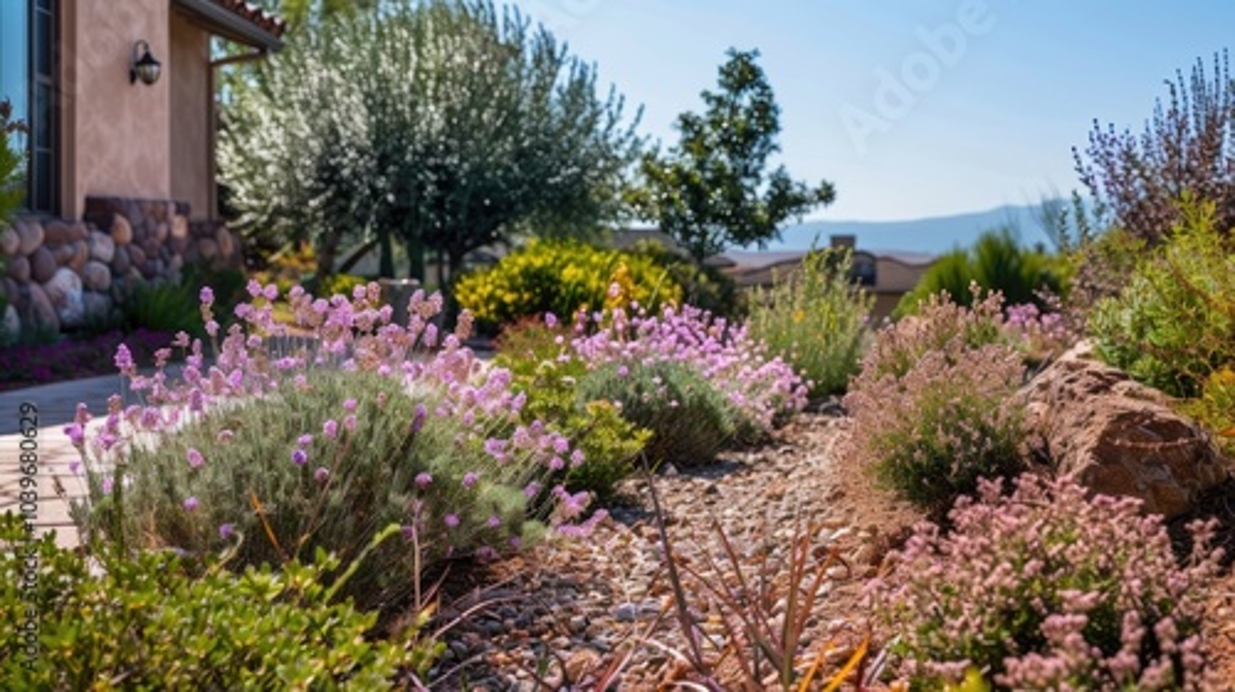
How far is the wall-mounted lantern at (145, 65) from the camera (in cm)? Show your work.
Edge pixels: (144, 41), (145, 85)
Real size ≈ 41.5 cm
Size in the image = sqrt((145 - 144)^2 + (85 - 41)^2) = 44 px
Focal length ≈ 1320 px
Distance = focal length * real size / size in the image = 1320 * 41.5 / 44 = 1245.0 cm
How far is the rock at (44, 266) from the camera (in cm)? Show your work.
Edge pixels: (44, 246), (44, 282)
Real size ≈ 30.1 cm
Size in the image = 282 - 246 = 36 px
Distance = focal length * real size / size in the image = 1320 * 30.1 / 36 = 1103.7 cm
